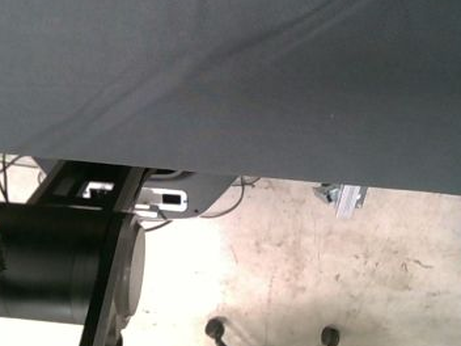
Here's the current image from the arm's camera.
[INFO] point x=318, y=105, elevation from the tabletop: 0 millimetres
